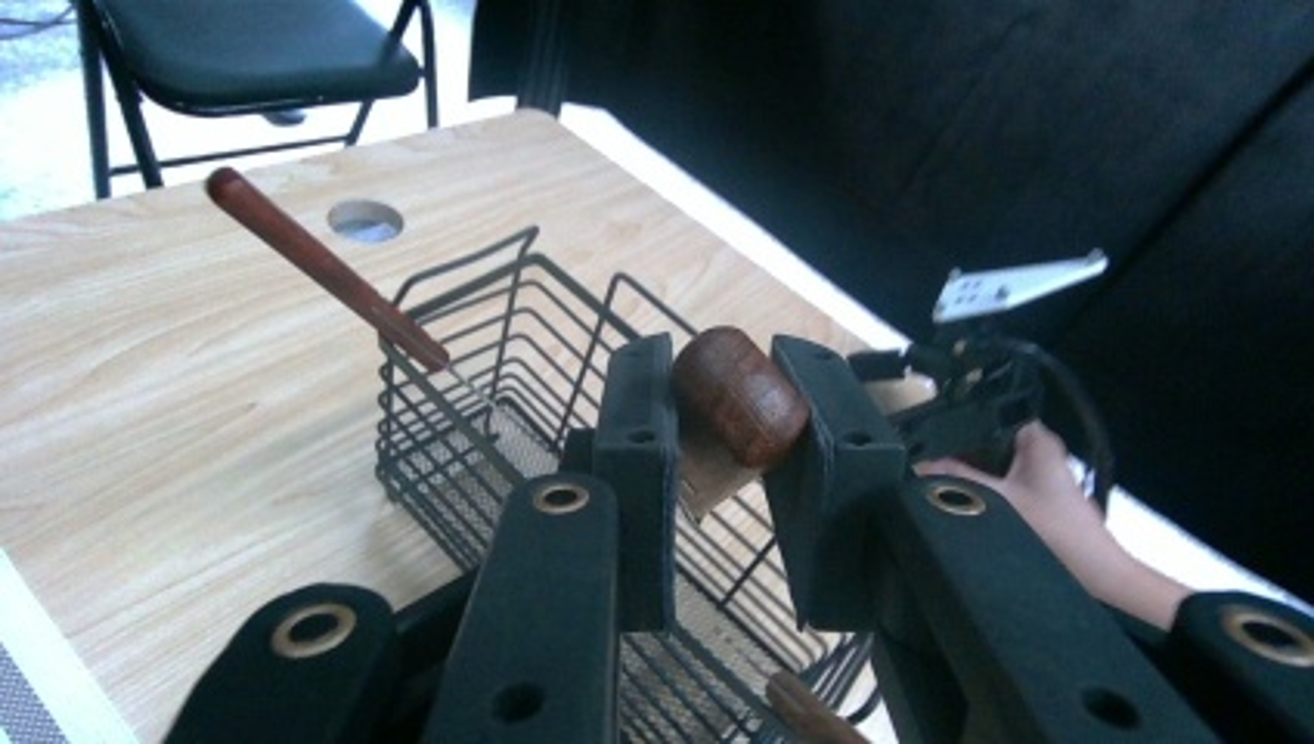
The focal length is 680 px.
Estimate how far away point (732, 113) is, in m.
1.431
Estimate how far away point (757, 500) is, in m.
0.401
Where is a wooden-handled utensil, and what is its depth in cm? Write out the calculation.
Pixel: (739, 398)
Edge pixels: (673, 366), (762, 473)
Apparent size = sqrt((762 - 673)**2 + (473 - 366)**2) = 139 px
Actual size ~ 1.9 cm
Depth = focal length * actual size / apparent size = 680 * 1.9 / 139 = 9.3 cm
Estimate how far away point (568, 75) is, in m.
1.534
